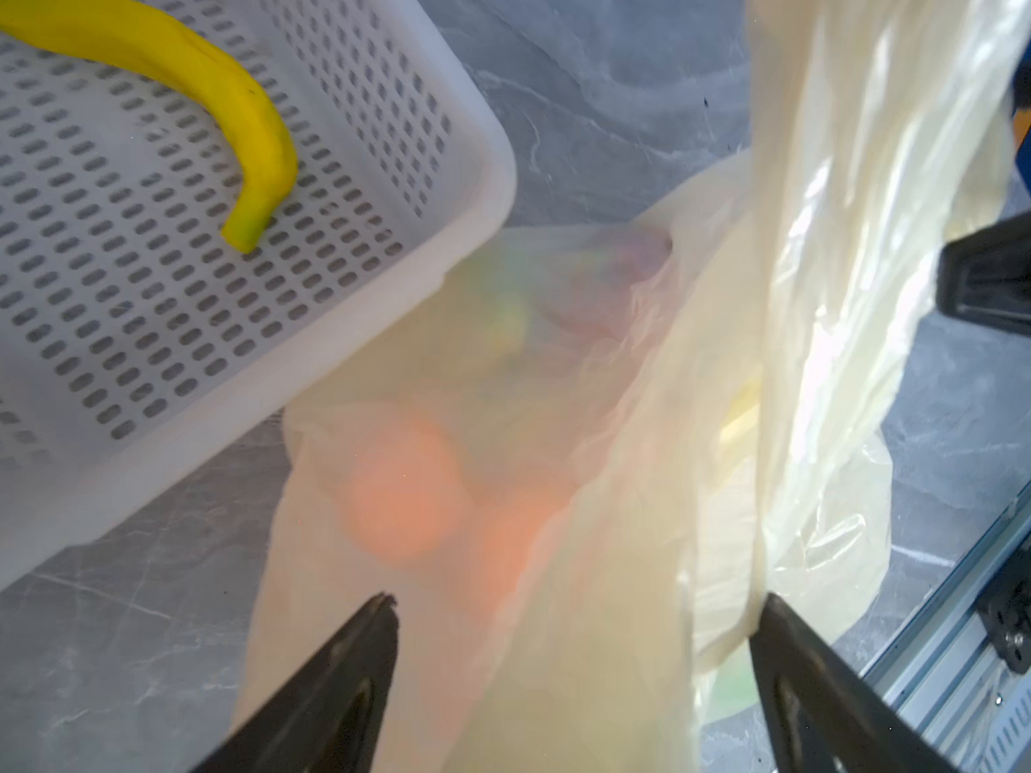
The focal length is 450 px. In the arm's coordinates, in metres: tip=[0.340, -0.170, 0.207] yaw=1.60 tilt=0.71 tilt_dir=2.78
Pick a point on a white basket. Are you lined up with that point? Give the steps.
White basket: pixel (134, 340)
Spot straight below the gripper: (479, 511)
Error right in the picture ~ -0.179 m
Error up in the picture ~ 0.087 m
Picture right, in the arm's axes = (cos(yaw), sin(yaw)) = (cos(1.60), sin(1.60)) = (-0.029, 1.000)
Picture up, in the arm's axes = (-sin(yaw), cos(yaw)) = (-1.000, -0.029)
Move = error right * picture right + error up * picture up = -0.179 * (-0.029, 1.000) + 0.087 * (-1.000, -0.029) = (-0.082, -0.182) m
Target = tip + move = (0.340, -0.170) + (-0.082, -0.182) = (0.258, -0.352) m
Distance to move = sqrt((-0.082)**2 + (-0.182)**2) = 0.200 m
Lined up (within 0.02 m)? 0.200 >= 0.02, so no
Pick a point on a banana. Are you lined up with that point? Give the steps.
Banana: pixel (85, 23)
Spot straight below the gripper: (479, 511)
Error right in the picture ~ -0.199 m
Error up in the picture ~ 0.227 m
Picture right, in the arm's axes = (cos(yaw), sin(yaw)) = (cos(1.60), sin(1.60)) = (-0.029, 1.000)
Picture up, in the arm's axes = (-sin(yaw), cos(yaw)) = (-1.000, -0.029)
Move = error right * picture right + error up * picture up = -0.199 * (-0.029, 1.000) + 0.227 * (-1.000, -0.029) = (-0.221, -0.206) m
Target = tip + move = (0.340, -0.170) + (-0.221, -0.206) = (0.119, -0.376) m
Distance to move = sqrt((-0.221)**2 + (-0.206)**2) = 0.302 m
Lined up (within 0.02 m)? 0.302 >= 0.02, so no
